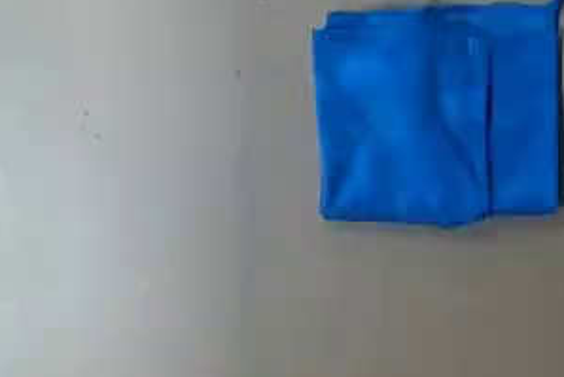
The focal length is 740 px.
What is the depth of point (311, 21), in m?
0.51
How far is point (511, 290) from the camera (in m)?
0.54
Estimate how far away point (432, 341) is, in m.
0.55
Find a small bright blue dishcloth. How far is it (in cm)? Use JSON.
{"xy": [441, 131], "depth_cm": 50.9}
